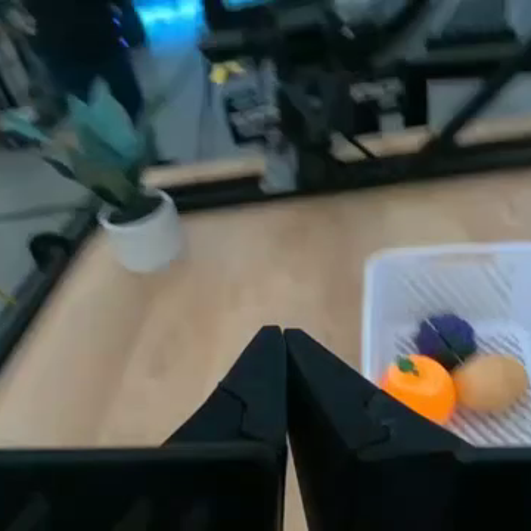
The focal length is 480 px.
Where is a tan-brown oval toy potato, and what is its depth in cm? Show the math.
Position in the image: (491, 378)
Edge pixels: (455, 383), (527, 383)
Size in the image = 527 - 455 = 72 px
True size ≈ 5.1 cm
Depth = focal length * true size / size in the image = 480 * 5.1 / 72 = 34.0 cm
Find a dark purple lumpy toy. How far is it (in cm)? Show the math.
Position in the image: (444, 338)
Edge pixels: (420, 323), (471, 353)
Size in the image = sqrt((471 - 420)^2 + (353 - 323)^2) = 59 px
True size ≈ 4.7 cm
Depth = focal length * true size / size in the image = 480 * 4.7 / 59 = 38.2 cm
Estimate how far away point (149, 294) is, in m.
0.601
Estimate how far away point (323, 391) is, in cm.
7.5
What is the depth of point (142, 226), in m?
0.605
